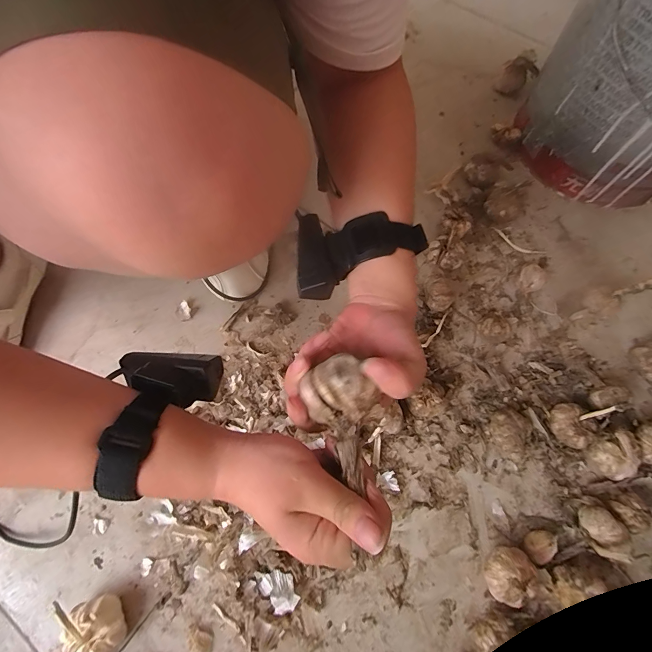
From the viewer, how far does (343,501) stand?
0.197m

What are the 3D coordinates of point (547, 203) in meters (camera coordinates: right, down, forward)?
(0.351, -0.195, 0.556)

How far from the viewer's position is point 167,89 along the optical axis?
0.126 meters

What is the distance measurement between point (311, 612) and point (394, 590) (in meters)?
0.092

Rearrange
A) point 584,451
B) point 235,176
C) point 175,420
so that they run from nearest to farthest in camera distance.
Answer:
point 235,176 → point 175,420 → point 584,451

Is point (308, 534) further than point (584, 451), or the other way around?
point (584, 451)

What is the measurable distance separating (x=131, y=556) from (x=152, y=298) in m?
0.317

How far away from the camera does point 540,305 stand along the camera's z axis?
0.493 m

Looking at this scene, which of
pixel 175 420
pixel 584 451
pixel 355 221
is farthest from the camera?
pixel 584 451

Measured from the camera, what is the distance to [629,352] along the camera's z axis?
0.456m

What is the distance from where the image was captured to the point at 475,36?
26.42 inches

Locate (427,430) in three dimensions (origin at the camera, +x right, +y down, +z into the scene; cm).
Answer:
(12.7, 13.0, 43.7)

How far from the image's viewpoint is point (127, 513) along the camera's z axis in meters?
0.408

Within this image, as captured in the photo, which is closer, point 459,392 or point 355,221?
point 355,221

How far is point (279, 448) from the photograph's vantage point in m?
0.213

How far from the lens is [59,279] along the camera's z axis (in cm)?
51.3

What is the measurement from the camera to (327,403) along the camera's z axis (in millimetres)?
219

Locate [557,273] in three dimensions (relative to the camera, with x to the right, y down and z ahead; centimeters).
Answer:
(33.4, -7.5, 50.5)

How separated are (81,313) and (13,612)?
1.142 feet

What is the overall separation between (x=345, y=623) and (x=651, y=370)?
465 mm

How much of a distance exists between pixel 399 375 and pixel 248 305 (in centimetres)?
32.9

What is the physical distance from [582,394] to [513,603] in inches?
10.02
